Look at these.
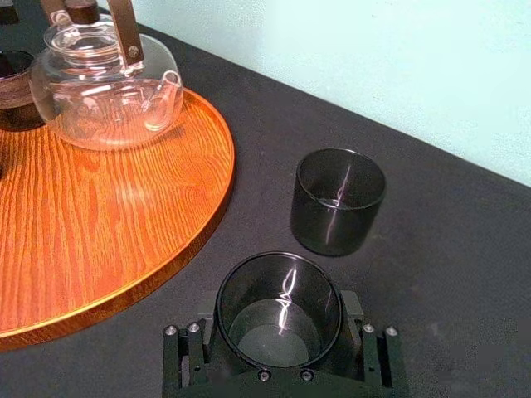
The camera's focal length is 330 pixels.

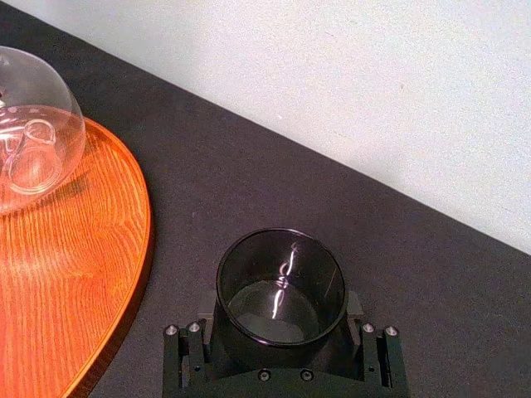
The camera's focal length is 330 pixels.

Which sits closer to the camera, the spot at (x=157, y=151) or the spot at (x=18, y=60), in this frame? spot at (x=18, y=60)
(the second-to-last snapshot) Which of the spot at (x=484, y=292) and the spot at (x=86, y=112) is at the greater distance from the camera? spot at (x=86, y=112)
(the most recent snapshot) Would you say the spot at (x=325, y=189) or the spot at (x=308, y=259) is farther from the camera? spot at (x=325, y=189)
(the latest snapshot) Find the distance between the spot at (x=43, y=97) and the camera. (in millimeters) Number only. 224
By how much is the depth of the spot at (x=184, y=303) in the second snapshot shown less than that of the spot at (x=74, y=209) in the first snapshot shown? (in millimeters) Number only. 69
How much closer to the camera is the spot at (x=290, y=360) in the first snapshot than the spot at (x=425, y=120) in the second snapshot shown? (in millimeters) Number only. 71
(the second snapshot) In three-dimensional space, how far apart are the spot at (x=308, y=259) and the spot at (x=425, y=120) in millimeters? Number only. 158
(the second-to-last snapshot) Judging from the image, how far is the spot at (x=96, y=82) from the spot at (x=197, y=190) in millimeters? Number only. 129
